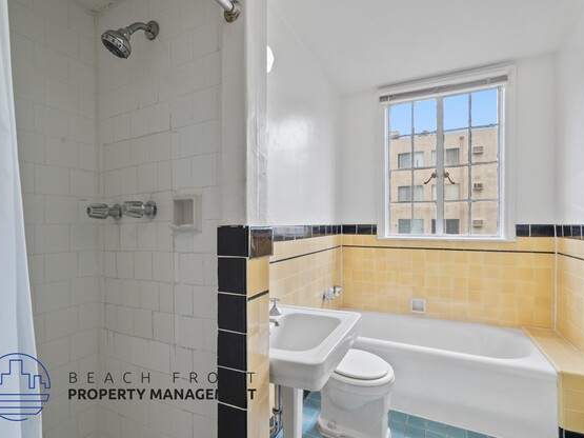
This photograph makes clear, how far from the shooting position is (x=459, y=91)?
7.79 ft

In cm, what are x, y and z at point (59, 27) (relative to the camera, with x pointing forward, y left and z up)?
(128, 100, 82)

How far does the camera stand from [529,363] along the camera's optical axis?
1618mm

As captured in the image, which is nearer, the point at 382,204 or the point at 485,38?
the point at 485,38

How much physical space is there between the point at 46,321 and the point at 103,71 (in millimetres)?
1124

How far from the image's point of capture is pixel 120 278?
51.0 inches

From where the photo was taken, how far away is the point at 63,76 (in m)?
1.29

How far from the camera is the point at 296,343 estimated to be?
1.50m

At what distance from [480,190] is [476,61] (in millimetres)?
1016

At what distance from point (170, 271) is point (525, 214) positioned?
8.31 ft

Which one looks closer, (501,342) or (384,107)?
(501,342)

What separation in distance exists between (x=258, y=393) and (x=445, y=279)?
6.57 feet

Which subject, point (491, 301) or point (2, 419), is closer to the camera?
point (2, 419)

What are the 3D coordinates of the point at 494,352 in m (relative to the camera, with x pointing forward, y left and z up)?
(2.16, -1.55, -1.02)

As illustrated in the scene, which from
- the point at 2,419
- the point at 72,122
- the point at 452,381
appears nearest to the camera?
the point at 2,419

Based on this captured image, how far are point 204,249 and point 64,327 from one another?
0.77m

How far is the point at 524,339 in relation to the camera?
2005 millimetres

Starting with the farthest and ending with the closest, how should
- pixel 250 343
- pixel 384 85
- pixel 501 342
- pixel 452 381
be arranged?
pixel 384 85, pixel 501 342, pixel 452 381, pixel 250 343

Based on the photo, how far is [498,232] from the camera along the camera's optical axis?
2.34m

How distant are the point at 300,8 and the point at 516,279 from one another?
2.47 m

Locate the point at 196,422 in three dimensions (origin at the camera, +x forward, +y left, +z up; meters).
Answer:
(1.08, 0.35, -0.75)

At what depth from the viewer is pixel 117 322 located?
130 centimetres

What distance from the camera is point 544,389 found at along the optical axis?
155 centimetres
